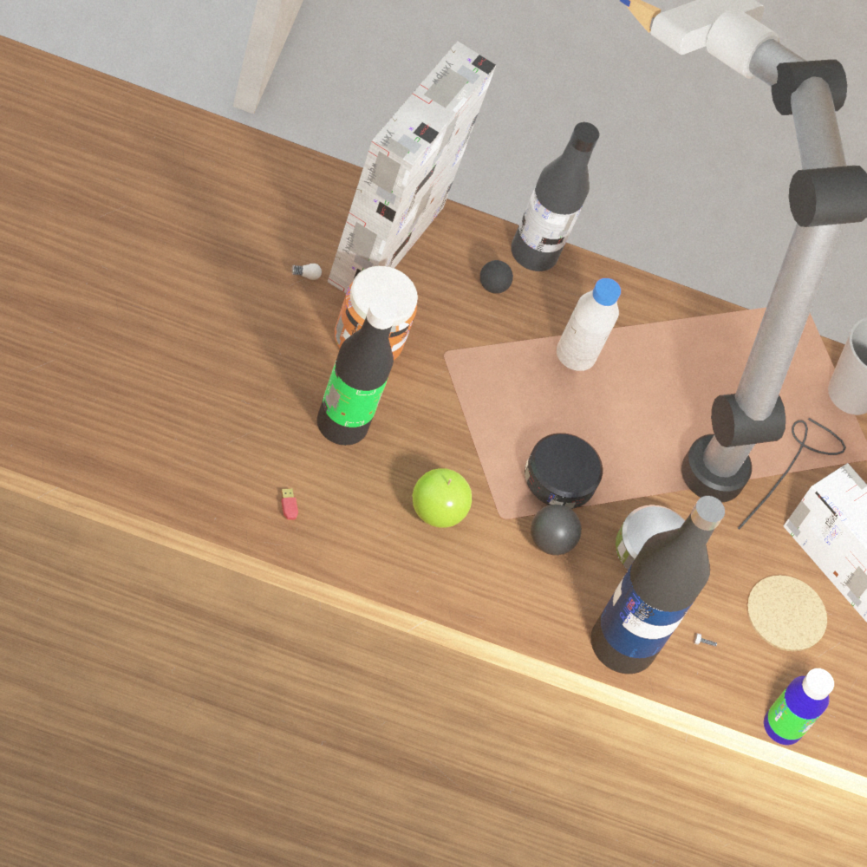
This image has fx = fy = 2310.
how far the surface at (864, 720) from the box at (412, 166)
[m] Leave out the unit.
Answer: 0.79
I'd like the distance from the camera to the bulb at (307, 270). [m] Leave out the unit.
Answer: 2.70
How far does the box at (412, 166) lie from the point of view of this shot in m? Leave out the unit.
Answer: 2.49
At what distance from the camera does the bottle at (656, 592) appear in m? Leave out the unit.
Answer: 2.38
Determine the additional camera distance of the surface at (583, 228) over the surface at (386, 287). [m] Leave out the unit.
Answer: 1.46
How far are the bulb at (307, 270) and the bottle at (656, 592) from each other in m? Leave out the unit.
Answer: 0.61
Work out how far the surface at (623, 847) is from the camera's viewpoint. [m] Leave out the unit.
Answer: 2.37
Taking depth into account, what's the distance between the surface at (623, 847) and the surface at (353, 157) in m? Leave out the unit.
Answer: 1.93
